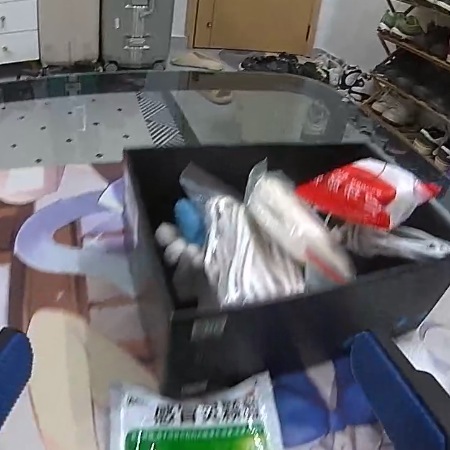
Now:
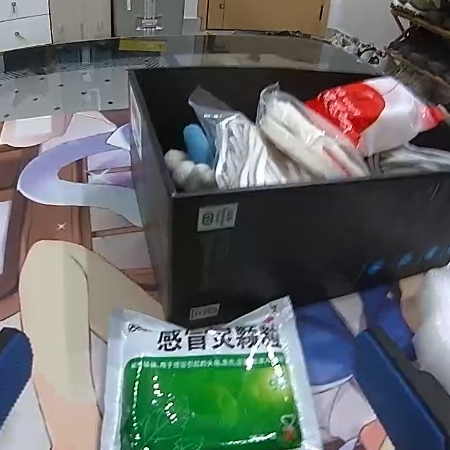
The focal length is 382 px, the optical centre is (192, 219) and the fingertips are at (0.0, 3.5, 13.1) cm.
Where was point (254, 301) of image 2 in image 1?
[238, 375]
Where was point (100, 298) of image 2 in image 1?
[100, 371]
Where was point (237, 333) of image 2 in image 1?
[222, 407]
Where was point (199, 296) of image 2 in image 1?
[190, 375]
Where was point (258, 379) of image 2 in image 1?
[240, 446]
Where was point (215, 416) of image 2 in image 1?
out of view
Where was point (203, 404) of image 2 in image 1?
out of view
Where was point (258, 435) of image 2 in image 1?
out of view
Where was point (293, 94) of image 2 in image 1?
[280, 173]
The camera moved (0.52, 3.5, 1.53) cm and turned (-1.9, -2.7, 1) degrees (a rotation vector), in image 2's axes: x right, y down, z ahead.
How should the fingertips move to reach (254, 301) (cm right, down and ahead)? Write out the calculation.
In image 1: (238, 375)
Lens distortion: too large to triangulate
Depth ≈ 15.7 cm
Right of the camera = (x - centre x) · depth / focal length = (254 - 192) · 15.7 / 382 = 2.5 cm
Down from the camera = (y - centre y) · depth / focal length = (301 - 219) · 15.7 / 382 = 3.4 cm
From the fingertips = (right, down, depth) - fingertips = (2.5, 3.4, 15.7) - (0.0, 3.5, 13.1) = (2.5, -0.1, 2.6) cm
Between the fingers? no
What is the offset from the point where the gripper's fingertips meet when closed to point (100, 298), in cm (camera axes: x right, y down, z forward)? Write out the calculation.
In image 1: (100, 371)
Lens distortion: too large to triangulate
Depth ≈ 17.1 cm
Right of the camera ≈ -4.3 cm
Down from the camera ≈ 3.7 cm
From the fingertips = (right, down, depth) - fingertips = (-4.3, 3.7, 17.1) - (0.0, 3.5, 13.1) = (-4.3, 0.2, 4.0) cm
Between the fingers? no
